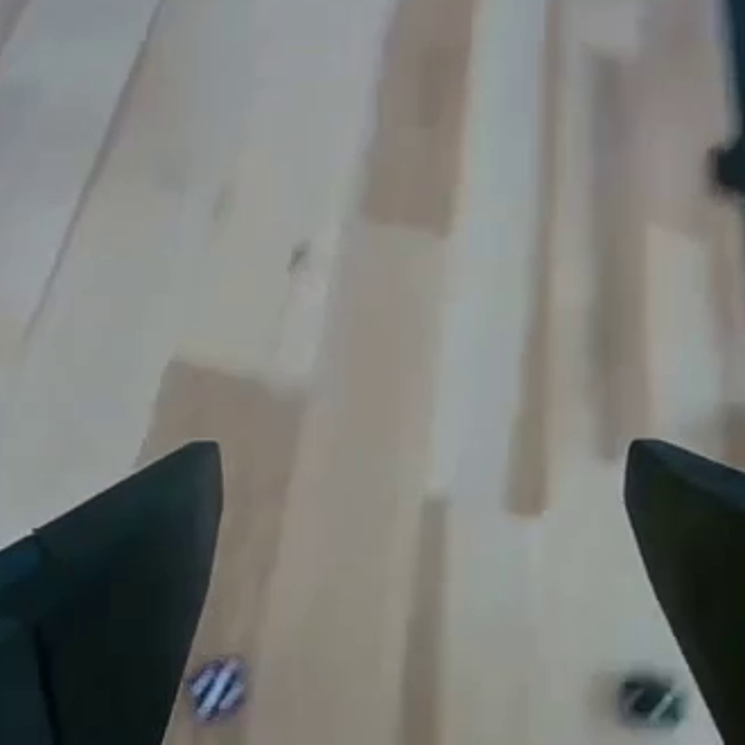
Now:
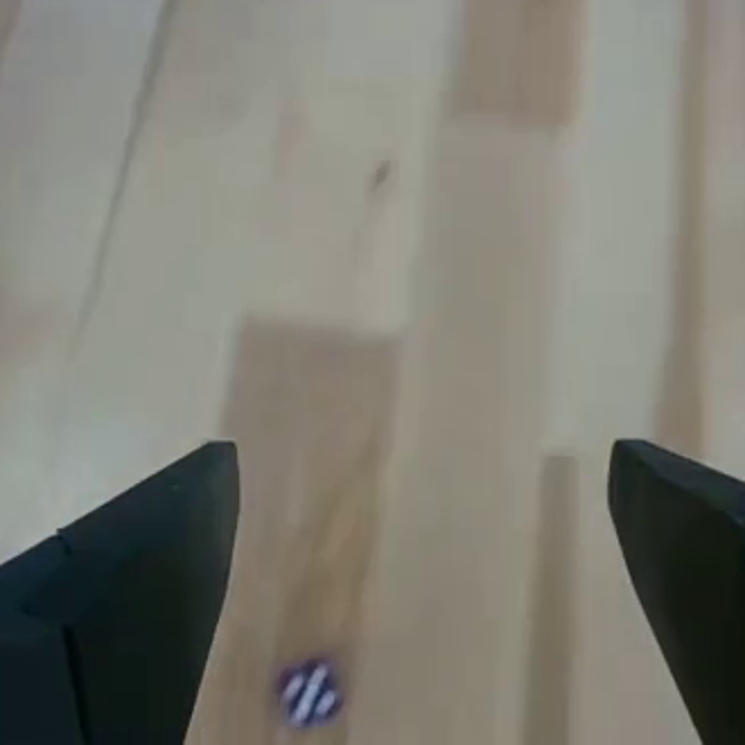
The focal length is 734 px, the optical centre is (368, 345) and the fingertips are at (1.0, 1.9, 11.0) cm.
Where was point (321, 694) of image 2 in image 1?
[226, 691]
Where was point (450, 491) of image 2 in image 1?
[345, 521]
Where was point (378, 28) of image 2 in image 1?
[304, 136]
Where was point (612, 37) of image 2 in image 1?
[487, 171]
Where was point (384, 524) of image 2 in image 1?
[285, 547]
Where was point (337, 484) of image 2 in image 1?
[249, 507]
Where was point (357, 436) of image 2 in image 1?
[268, 468]
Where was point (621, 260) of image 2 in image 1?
[488, 343]
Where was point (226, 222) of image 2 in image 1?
[164, 275]
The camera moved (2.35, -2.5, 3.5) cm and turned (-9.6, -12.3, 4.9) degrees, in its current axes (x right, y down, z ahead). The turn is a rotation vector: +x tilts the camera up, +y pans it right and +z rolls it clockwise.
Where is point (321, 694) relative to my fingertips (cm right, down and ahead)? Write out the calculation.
Match in image 1: (226, 691)
Lens distortion: small
With the camera's turn undone = (226, 691) rotated by (9.6, 12.3, -4.9) degrees = (412, 550)
Shift in y = 550 - 694 = -144 px
Pixels from centre = 550 - 345 = 205 px
Depth = (focal length · move down - pixels from centre · move ahead) / shift = (734 · (-2.5) - 205 · 3.5) / (-144) = (-1835 - 717.5) / (-144) = -2552.5 / (-144) = 17.7 cm
Right of the camera = (x - centre x) · depth / focal length = (321 - 368) · 17.7 / 734 = -1.1 cm
Down from the camera = (y - centre y) · depth / focal length = (694 - 345) · 17.7 / 734 = 8.4 cm
From the fingertips = (right, down, depth) - fingertips = (-1.1, 8.4, 17.7) - (1.0, 1.9, 11.0) = (-2.1, 6.5, 6.7) cm
Between the fingers? no
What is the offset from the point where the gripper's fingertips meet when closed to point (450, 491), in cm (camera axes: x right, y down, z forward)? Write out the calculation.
Match in image 1: (345, 521)
Lens distortion: small
With the camera's turn undone = (345, 521) rotated by (9.6, 12.3, -4.9) degrees = (513, 391)
Shift in y = 391 - 491 = -100 px
Pixels from centre = 391 - 345 = 46 px
Depth = (focal length · move down - pixels from centre · move ahead) / shift = (734 · (-2.5) - 46 · 3.5) / (-100) = (-1835 - 161) / (-100) = -1996 / (-100) = 20.0 cm
Right of the camera = (x - centre x) · depth / focal length = (450 - 368) · 20.0 / 734 = 2.2 cm
Down from the camera = (y - centre y) · depth / focal length = (491 - 345) · 20.0 / 734 = 4.0 cm
From the fingertips = (right, down, depth) - fingertips = (2.2, 4.0, 20.0) - (1.0, 1.9, 11.0) = (1.2, 2.1, 9.0) cm
Between the fingers? no
